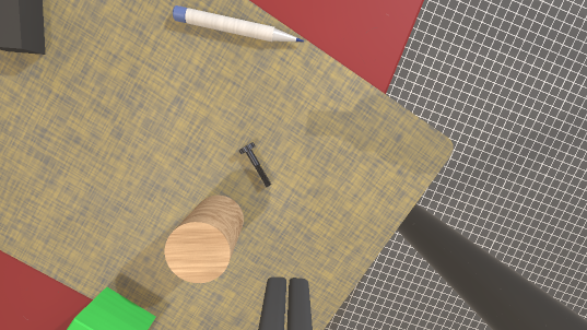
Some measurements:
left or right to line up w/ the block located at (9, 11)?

With the gripper as reference, the block located at (9, 11) sits to the left.

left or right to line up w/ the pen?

With the gripper as reference, the pen sits to the left.

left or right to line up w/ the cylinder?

With the gripper as reference, the cylinder sits to the left.

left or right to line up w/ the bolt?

With the gripper as reference, the bolt sits to the left.

